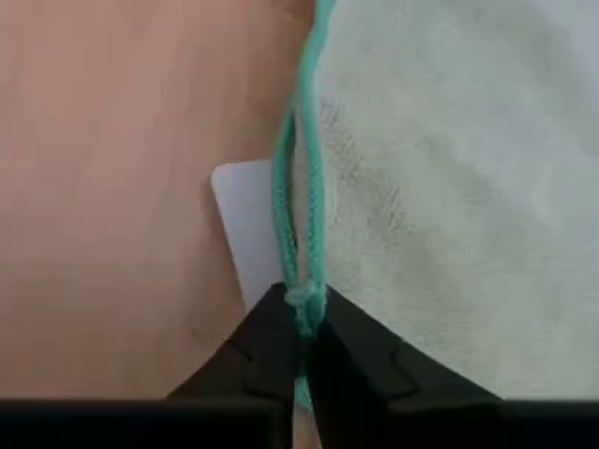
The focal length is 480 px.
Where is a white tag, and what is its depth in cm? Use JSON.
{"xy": [239, 178], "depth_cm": 12.2}
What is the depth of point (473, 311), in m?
0.14
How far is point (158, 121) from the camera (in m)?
0.12
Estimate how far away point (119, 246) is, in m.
0.11
